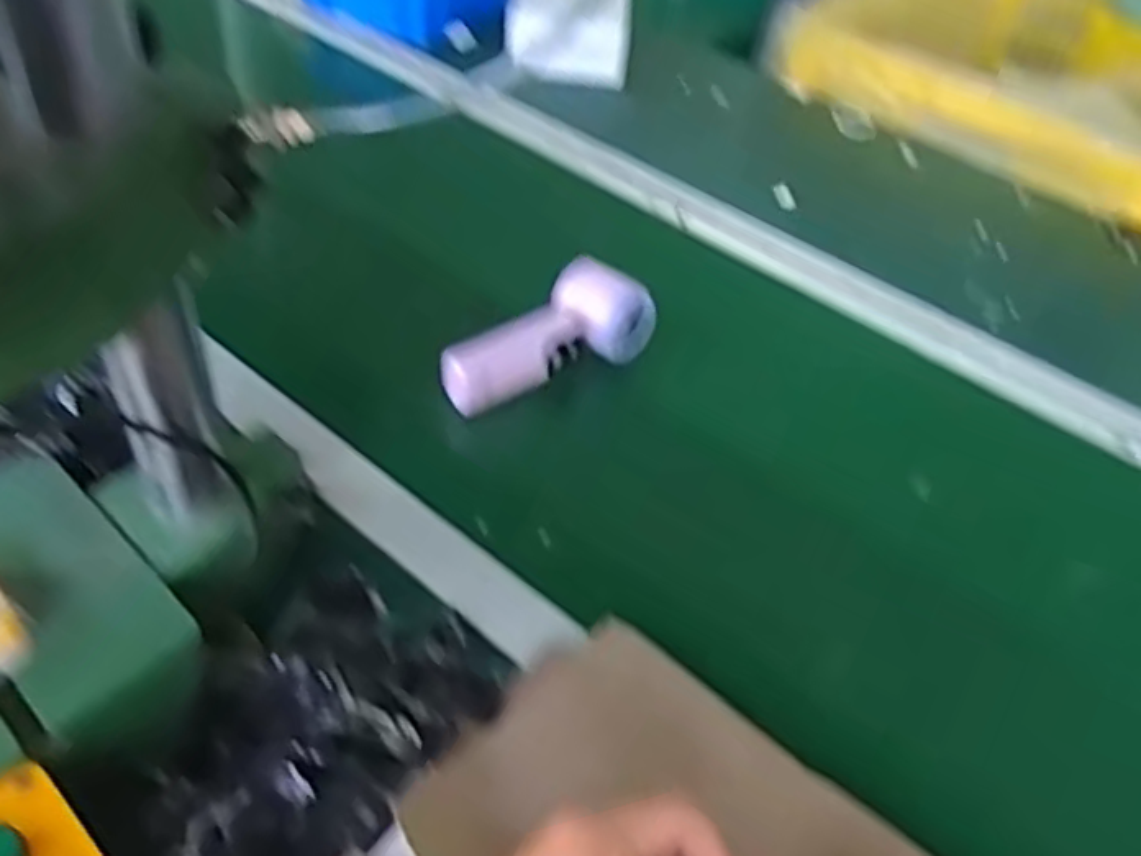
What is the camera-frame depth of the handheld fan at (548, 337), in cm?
68.4
